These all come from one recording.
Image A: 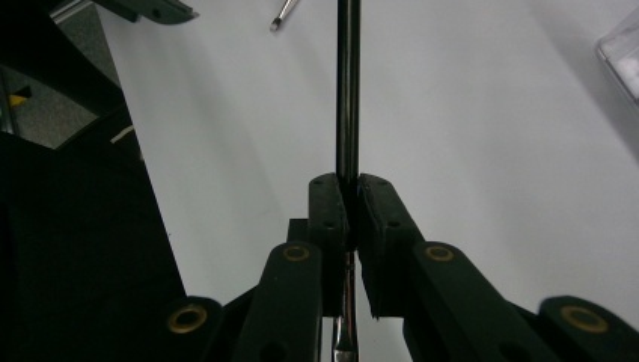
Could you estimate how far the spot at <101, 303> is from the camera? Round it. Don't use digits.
twenty-four centimetres

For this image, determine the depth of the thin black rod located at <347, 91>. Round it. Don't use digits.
nine centimetres

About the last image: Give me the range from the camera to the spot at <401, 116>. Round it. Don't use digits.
twenty-one centimetres

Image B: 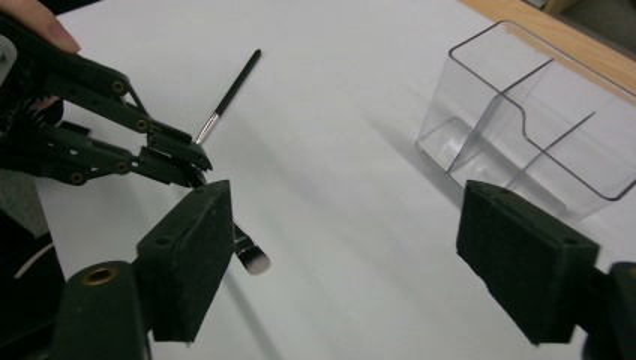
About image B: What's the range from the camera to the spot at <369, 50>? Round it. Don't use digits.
thirty-seven centimetres

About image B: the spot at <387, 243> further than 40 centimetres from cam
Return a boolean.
false

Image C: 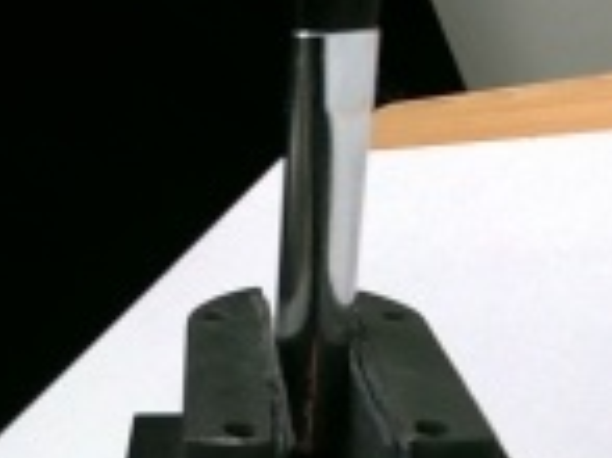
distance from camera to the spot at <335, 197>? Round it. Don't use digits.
nine centimetres

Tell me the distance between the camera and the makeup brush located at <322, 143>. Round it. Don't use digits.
nine centimetres

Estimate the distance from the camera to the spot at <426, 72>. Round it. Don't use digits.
one hundred sixty-five centimetres

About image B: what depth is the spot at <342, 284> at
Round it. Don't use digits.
twenty-four centimetres

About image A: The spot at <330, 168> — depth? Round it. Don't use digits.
twenty-two centimetres

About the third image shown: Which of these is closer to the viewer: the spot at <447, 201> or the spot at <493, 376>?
the spot at <493, 376>

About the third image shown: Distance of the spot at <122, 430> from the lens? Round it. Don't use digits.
forty-five centimetres

